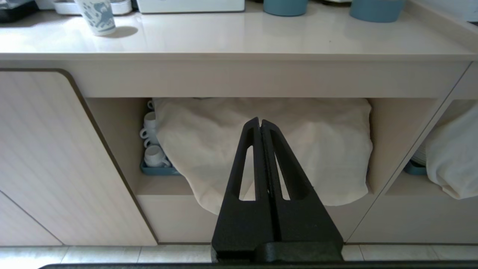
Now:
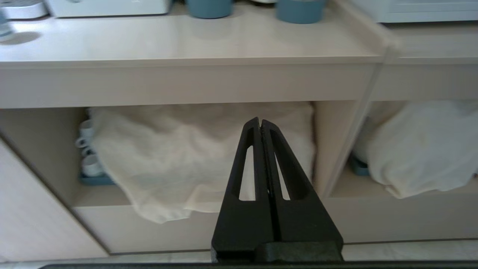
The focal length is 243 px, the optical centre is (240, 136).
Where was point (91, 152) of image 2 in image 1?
[151, 143]
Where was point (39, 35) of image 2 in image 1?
[136, 29]
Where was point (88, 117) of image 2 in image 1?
[151, 109]
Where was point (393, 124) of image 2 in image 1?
[458, 124]
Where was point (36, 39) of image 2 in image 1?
[135, 33]
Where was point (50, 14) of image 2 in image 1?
[135, 10]
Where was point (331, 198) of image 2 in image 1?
[385, 196]
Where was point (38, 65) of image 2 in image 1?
[147, 56]
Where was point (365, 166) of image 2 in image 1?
[420, 165]
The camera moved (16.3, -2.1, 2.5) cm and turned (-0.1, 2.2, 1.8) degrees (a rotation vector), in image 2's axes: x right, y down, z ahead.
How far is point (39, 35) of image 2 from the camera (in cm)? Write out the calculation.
Same point in image 1: (136, 29)
Lens distortion: small
With the camera's turn undone = (136, 29) rotated by (0.1, -2.2, -1.8) degrees = (121, 30)
Shift in x = 121 − 39 = 82 px
Pixels from centre = 121 − 240 = -119 px
Depth = (focal length × move right − pixels from centre × move ahead) / shift = (243 × 16.3 − (-119) × 2.5) / 82 = (3960.9 − (-297.5)) / 82 = 4258.4 / 82 = 51.9 cm
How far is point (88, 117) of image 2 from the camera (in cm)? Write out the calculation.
Same point in image 1: (151, 109)
Lens distortion: small
With the camera's turn undone = (151, 109) rotated by (0.1, -2.2, -1.8) degrees = (139, 111)
Shift in x = 139 − 88 = 51 px
Pixels from centre = 139 − 240 = -101 px
Depth = (focal length × move right − pixels from centre × move ahead) / shift = (243 × 16.3 − (-101) × 2.5) / 51 = (3960.9 − (-252.5)) / 51 = 4213.4 / 51 = 82.6 cm
